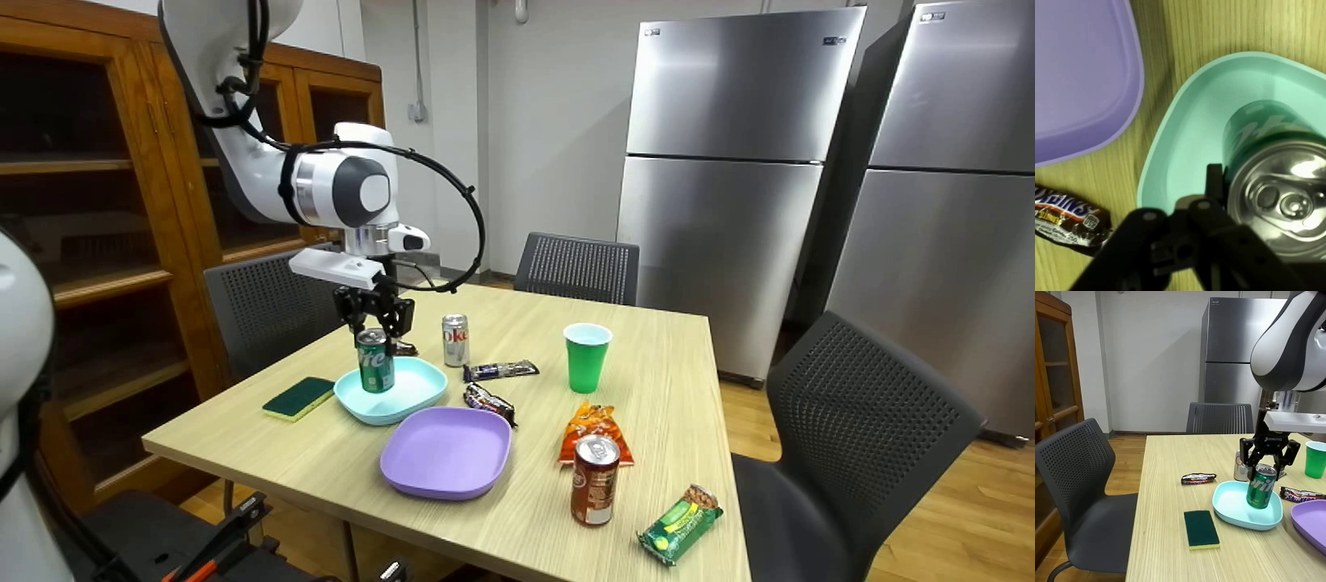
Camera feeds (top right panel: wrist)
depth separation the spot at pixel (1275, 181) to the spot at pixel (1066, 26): 12.5 cm
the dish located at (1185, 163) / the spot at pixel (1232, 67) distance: 8.8 cm
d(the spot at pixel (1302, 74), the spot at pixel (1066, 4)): 17.8 cm
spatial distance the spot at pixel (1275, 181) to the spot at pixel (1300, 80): 15.2 cm
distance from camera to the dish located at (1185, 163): 29.2 cm
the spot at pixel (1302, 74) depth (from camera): 25.6 cm
